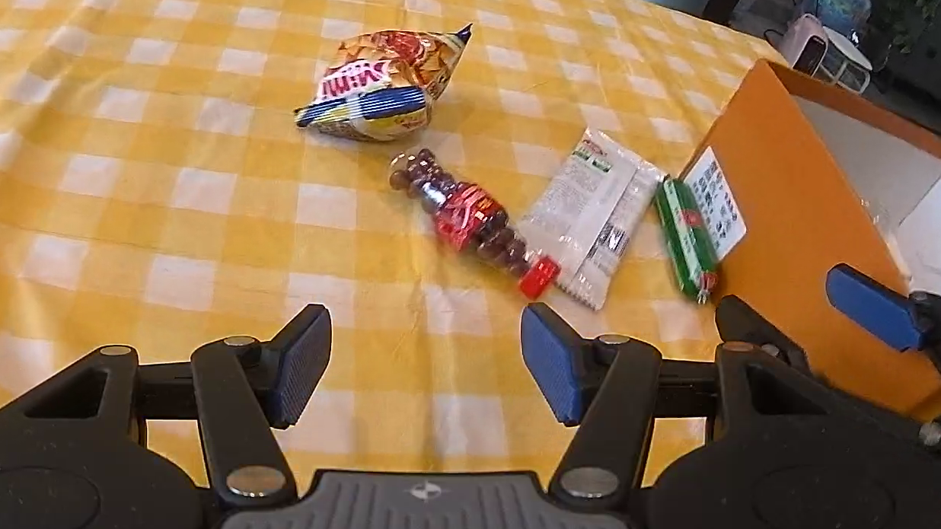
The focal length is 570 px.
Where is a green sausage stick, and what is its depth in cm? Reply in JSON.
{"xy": [687, 238], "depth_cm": 29.5}
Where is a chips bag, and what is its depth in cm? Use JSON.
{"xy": [380, 88], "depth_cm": 27.8}
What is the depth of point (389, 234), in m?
0.28
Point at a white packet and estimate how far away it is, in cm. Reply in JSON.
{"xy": [594, 211], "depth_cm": 30.5}
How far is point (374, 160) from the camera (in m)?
0.31
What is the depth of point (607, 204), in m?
0.31
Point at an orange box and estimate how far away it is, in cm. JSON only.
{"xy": [795, 192], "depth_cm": 23.9}
